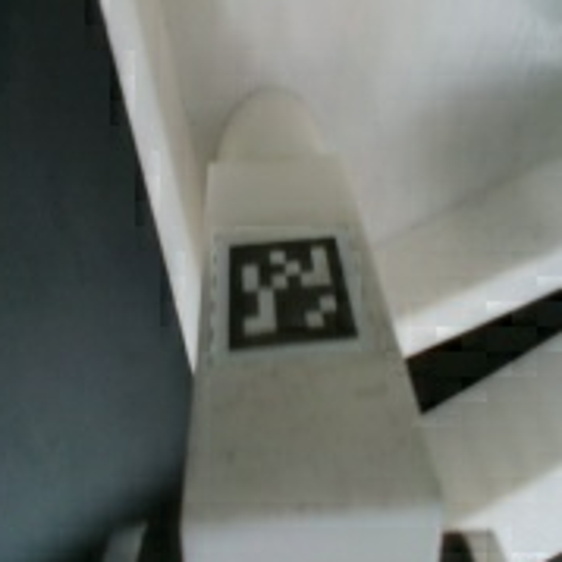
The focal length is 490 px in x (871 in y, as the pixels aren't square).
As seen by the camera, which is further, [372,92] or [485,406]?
[485,406]

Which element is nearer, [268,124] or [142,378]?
[268,124]

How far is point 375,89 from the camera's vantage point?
140 millimetres

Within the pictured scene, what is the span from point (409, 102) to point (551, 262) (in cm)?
4.6

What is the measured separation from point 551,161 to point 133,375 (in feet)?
0.44

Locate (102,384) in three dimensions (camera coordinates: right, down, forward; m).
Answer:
(-0.058, 0.019, 0.160)

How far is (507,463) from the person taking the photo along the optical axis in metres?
0.15

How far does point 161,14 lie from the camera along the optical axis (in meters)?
0.13

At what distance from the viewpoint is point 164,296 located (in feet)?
0.50

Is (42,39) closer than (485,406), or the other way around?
(42,39)

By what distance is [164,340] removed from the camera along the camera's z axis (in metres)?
0.16

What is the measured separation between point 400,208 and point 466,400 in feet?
0.15

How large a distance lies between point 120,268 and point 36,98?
0.114ft

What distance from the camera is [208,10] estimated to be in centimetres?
13.0

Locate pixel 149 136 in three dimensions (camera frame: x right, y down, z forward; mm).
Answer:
(-31, -19, 116)

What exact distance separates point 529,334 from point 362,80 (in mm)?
77

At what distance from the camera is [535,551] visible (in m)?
0.15

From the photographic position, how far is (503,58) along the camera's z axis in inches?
5.53

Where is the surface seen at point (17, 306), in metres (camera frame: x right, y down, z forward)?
(-0.081, 0.004, 0.150)

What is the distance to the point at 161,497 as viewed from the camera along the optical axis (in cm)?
17.4

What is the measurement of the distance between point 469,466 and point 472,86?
0.210 ft
